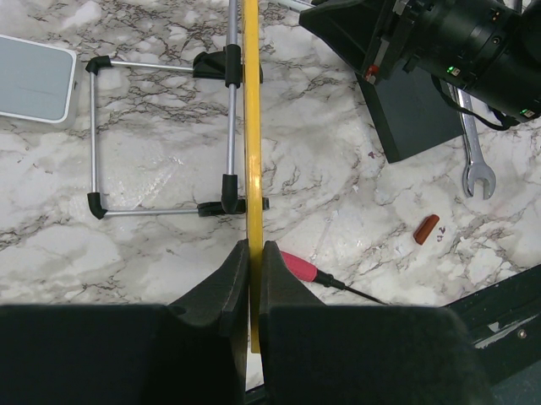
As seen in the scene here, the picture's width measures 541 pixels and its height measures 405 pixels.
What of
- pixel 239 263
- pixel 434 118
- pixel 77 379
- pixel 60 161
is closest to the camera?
pixel 77 379

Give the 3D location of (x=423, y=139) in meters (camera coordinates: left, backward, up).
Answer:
(-0.178, -0.388, 0.079)

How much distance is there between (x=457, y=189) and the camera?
42.8 cm

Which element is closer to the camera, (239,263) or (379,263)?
(239,263)

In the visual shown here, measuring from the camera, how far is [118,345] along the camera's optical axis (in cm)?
3.1

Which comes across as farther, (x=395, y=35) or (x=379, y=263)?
(x=379, y=263)

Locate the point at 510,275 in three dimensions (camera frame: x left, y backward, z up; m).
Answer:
(-0.324, -0.446, -0.094)

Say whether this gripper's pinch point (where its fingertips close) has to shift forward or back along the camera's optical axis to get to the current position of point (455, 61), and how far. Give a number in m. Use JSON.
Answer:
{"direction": "forward", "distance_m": 0.080}

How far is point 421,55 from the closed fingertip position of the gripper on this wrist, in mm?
195

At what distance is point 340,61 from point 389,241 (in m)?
0.22

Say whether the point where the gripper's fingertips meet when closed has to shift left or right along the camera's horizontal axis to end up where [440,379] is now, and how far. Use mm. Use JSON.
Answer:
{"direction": "right", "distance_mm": 22}

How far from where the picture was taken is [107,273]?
0.32m

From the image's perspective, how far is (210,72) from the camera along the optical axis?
1.131 feet

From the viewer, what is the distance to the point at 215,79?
1.156ft

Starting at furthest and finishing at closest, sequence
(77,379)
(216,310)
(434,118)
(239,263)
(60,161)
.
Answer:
(434,118)
(60,161)
(239,263)
(216,310)
(77,379)

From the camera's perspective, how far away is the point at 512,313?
0.44 m

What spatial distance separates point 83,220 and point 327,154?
10.42 inches

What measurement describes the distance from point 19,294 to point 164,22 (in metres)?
0.30

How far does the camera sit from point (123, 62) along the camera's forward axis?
0.33 metres

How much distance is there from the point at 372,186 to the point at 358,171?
0.080 feet

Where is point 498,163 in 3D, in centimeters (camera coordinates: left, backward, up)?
(-30.6, -44.6, 5.9)

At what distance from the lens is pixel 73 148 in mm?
316

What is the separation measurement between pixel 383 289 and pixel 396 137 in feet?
0.59

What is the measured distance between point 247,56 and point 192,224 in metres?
0.24

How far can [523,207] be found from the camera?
45.5 cm

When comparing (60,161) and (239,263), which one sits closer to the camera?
(239,263)

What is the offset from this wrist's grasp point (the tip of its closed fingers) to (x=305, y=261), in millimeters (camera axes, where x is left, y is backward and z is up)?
(-41, -206, -40)
